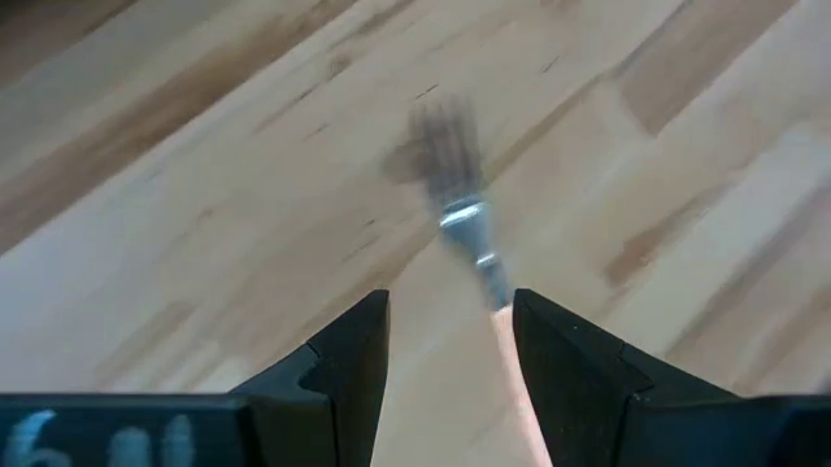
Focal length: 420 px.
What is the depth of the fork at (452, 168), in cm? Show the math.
Real size ≈ 8.0 cm
Endpoints: (437, 105), (480, 278)
Apparent size = √((480 - 437)² + (278 - 105)²) = 178 px
Depth = focal length × real size / apparent size = 420 × 8.0 / 178 = 18.9 cm
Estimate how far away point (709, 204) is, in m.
0.23
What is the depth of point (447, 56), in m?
0.18
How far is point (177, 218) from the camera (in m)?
0.16
